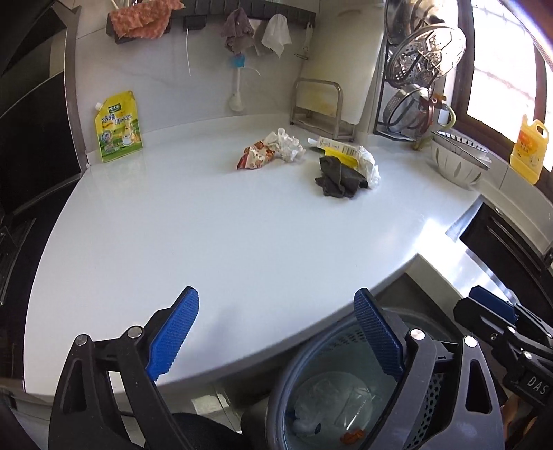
Measured in 3D, the distance from the point at (189, 257) to the point at (174, 180) is 18.3 centimetres.
A string stretched from the point at (207, 72) to the point at (205, 307) would measure 59.1 centimetres.
In this image, the depth of the point at (205, 307) is roughly 15.8 centimetres.
The camera sees the point at (174, 180) at a depth of 31.8 centimetres.
Of the point at (189, 257) and the point at (437, 112), the one nearer the lens is the point at (189, 257).
From the lens, the point at (207, 72) is about 44.2 centimetres away.
The vector from the point at (437, 112) to the point at (213, 241) has a length of 83.1 centimetres.
